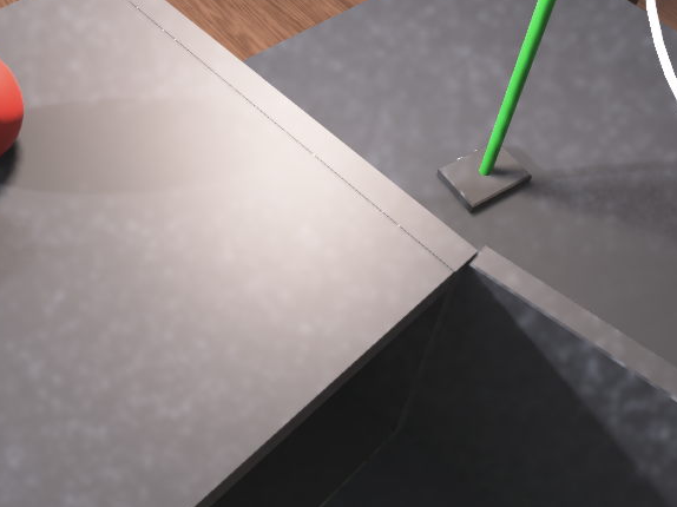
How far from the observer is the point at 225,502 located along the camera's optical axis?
0.449m

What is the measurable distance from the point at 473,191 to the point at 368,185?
13.90 inches

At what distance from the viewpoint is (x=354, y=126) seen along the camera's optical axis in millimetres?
681

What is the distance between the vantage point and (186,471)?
8.50 inches

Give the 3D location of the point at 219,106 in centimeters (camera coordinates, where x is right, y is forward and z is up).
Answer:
(-6.2, 31.3, 7.7)

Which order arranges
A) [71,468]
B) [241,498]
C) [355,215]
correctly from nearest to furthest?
[71,468] < [355,215] < [241,498]

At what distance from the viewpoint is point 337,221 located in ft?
0.907

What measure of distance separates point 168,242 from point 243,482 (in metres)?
0.263

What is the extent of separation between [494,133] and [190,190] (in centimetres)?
37.8

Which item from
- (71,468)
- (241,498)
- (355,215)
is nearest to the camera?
(71,468)

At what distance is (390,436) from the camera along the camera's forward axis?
0.488 metres

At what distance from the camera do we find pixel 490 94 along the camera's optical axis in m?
0.713

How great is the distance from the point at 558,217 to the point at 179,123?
441mm

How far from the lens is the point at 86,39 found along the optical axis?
0.338m

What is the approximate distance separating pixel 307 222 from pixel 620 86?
60.5cm

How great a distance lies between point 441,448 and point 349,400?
0.277 feet

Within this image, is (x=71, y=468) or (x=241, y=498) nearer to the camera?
(x=71, y=468)

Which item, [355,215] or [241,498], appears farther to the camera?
[241,498]

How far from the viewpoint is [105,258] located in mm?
263

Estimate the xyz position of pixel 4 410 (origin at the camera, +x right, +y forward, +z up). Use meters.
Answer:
(-0.127, 0.226, -0.060)

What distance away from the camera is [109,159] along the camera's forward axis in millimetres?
293

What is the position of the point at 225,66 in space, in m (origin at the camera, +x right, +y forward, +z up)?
(-0.062, 0.329, 0.102)
